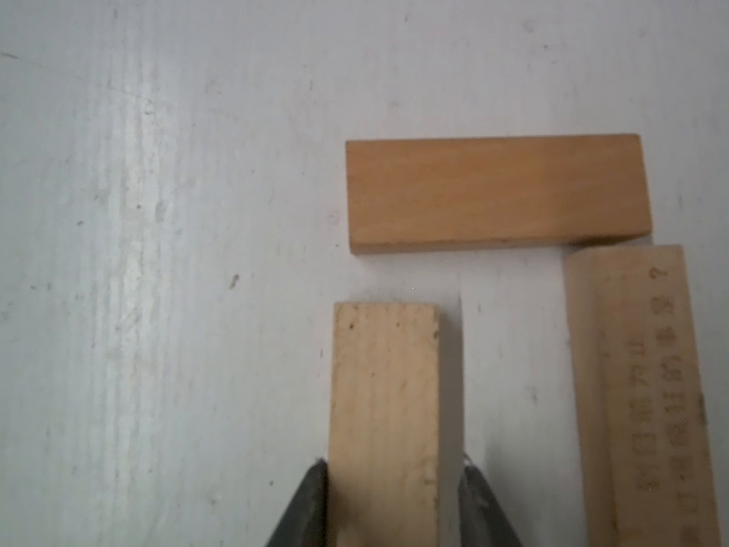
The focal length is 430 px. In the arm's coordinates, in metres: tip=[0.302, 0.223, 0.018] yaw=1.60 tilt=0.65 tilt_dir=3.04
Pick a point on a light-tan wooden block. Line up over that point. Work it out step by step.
Light-tan wooden block: at (643, 435)
Where the gripper would land: (388, 494)
Offset right in the image: about 0.058 m
Offset up in the image: about 0.012 m
Image right, in the arm's axes = (cos(yaw), sin(yaw)) = (cos(1.60), sin(1.60)) = (-0.029, 1.000)
Image up, in the arm's axes = (-sin(yaw), cos(yaw)) = (-1.000, -0.029)
Move = offset right * image right + offset up * image up = 0.058 * (-0.029, 1.000) + 0.012 * (-1.000, -0.029) = (-0.014, 0.058) m
Target = tip + move = (0.302, 0.223) + (-0.014, 0.058) = (0.288, 0.281) m
Distance to move = sqrt((-0.014)^2 + 0.058^2) = 0.060 m
Lined up before moving (within 0.02 m)? 0.060 >= 0.02, so no
